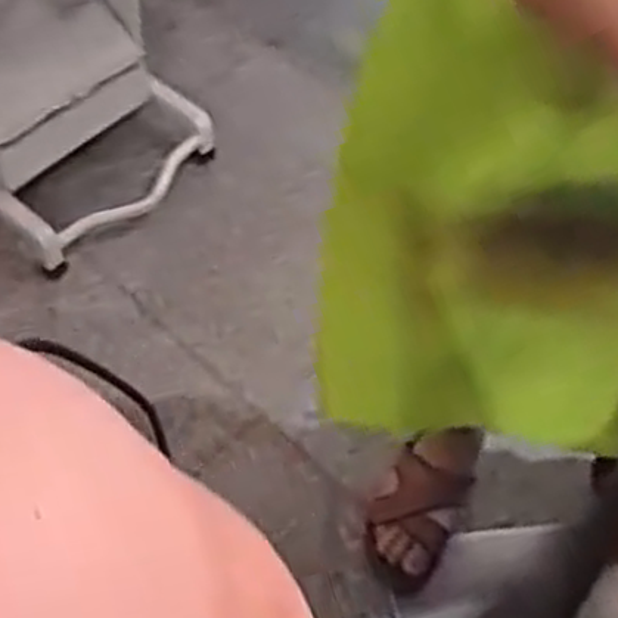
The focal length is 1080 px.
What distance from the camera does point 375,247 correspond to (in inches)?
43.88

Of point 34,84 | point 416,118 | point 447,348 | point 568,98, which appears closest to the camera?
point 568,98

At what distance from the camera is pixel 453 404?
1.252 metres

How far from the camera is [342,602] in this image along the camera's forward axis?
1.527 metres

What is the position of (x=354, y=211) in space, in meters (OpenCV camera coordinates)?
(0.046, -0.099, 1.086)

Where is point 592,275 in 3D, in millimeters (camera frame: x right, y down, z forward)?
(264, -33, 1020)

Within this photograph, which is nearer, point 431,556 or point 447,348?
point 447,348

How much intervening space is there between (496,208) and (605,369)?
25.0 centimetres

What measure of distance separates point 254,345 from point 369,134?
816mm

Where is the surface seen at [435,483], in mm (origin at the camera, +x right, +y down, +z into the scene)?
(180, 246, 1570)

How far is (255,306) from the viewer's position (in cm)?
181.0

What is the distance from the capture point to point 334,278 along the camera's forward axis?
118.5 cm

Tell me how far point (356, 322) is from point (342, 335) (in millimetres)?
33

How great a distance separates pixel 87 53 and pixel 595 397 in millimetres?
1128

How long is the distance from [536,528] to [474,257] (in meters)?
0.650

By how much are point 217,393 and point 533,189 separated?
0.878 meters

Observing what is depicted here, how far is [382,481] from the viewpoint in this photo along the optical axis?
1617 mm

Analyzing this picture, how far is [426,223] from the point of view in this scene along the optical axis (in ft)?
3.436

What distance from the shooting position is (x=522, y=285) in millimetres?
1063

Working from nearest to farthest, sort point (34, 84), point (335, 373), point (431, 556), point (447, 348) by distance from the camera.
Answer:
point (447, 348)
point (335, 373)
point (431, 556)
point (34, 84)

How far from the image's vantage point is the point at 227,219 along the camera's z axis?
189.8cm

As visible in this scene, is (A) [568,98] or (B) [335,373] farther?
(B) [335,373]

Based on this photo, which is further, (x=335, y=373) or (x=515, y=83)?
(x=335, y=373)
